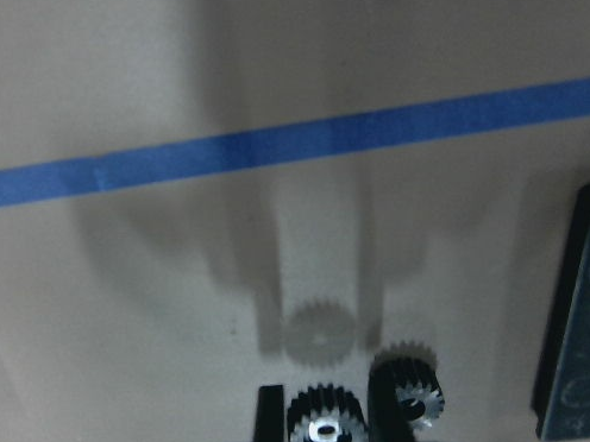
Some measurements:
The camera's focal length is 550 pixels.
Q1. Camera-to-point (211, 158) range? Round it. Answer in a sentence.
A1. That's 0.14 metres.

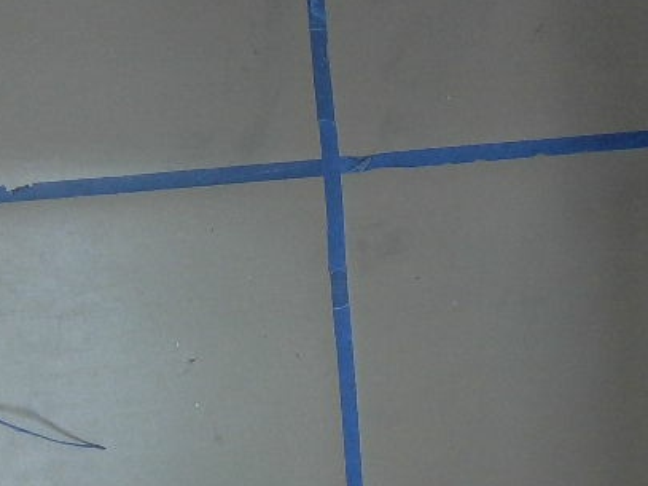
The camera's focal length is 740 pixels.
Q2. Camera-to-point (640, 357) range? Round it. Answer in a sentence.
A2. That's 0.45 metres.

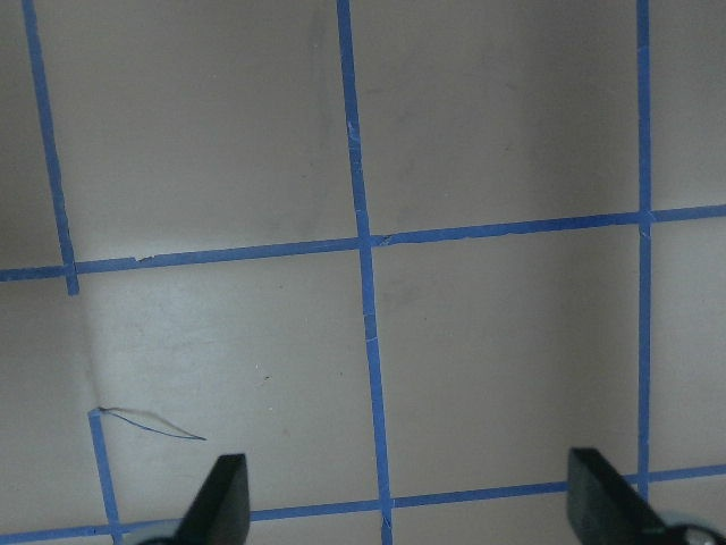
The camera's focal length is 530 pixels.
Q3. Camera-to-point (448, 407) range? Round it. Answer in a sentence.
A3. That's 0.47 metres.

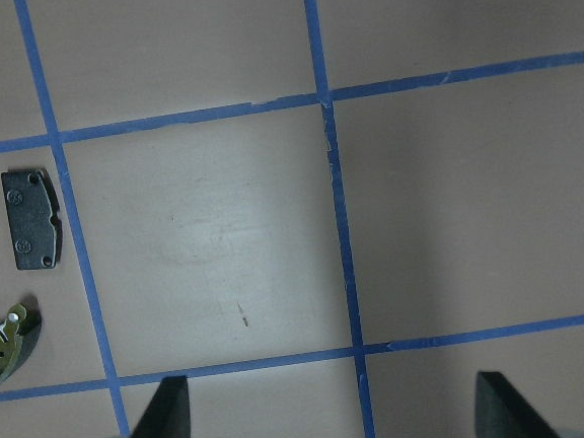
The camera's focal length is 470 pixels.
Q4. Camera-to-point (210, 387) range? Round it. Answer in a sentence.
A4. That's 0.46 metres.

